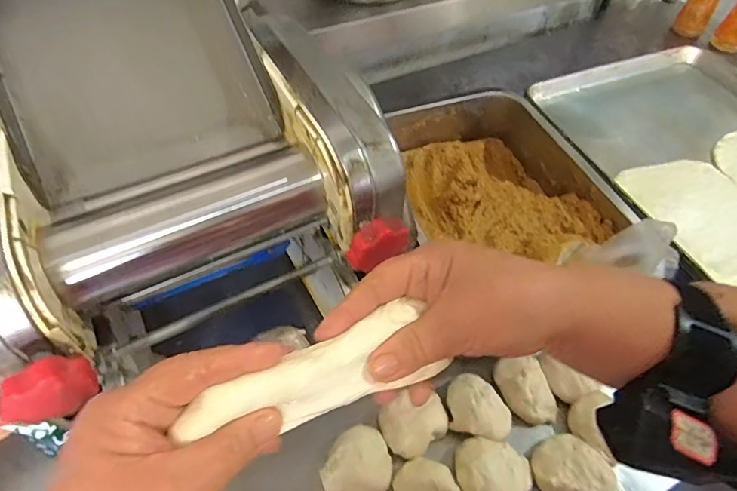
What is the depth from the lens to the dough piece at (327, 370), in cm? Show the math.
Edge pixels: (168, 433), (422, 312)
True size across the view ~ 14.2 cm
Size in the image = sqrt((422 - 168)**2 + (433 - 312)**2) = 281 px
Focal length ~ 480 px
Distance from the camera = focal length * true size / size in the image = 480 * 14.2 / 281 = 24.3 cm
